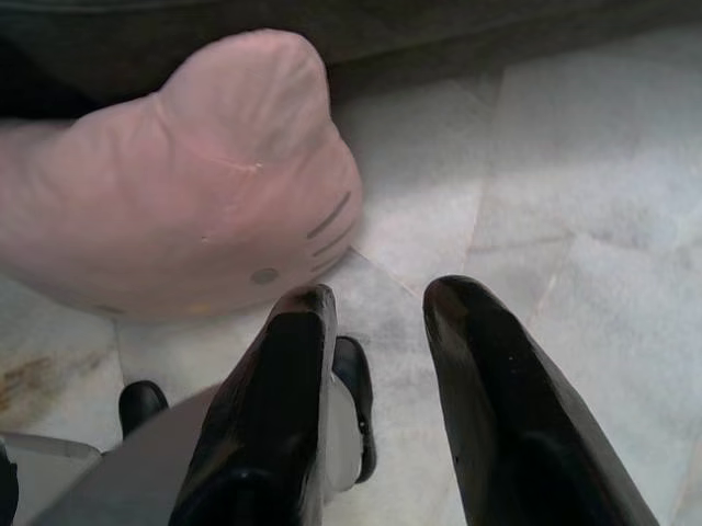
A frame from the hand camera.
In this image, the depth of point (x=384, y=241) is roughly 643 millimetres.
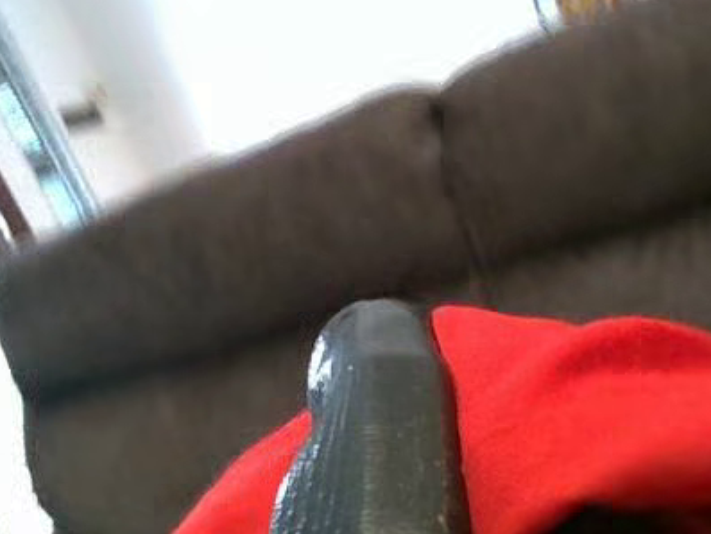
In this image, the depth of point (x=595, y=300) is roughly 683 millimetres.
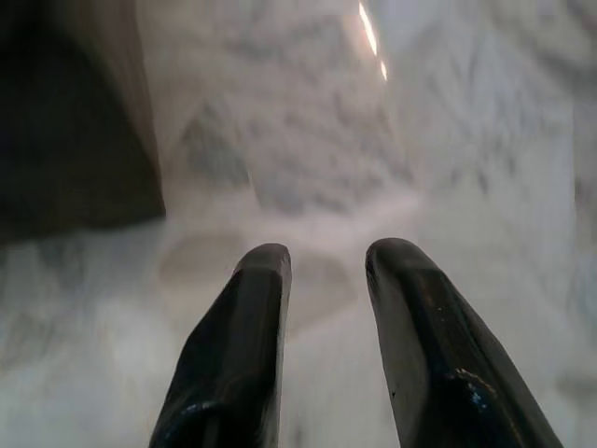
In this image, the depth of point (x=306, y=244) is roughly 739 millimetres.
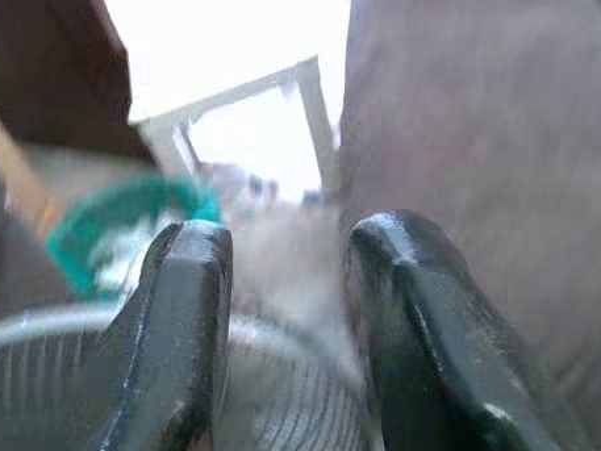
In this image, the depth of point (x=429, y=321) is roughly 68 millimetres.
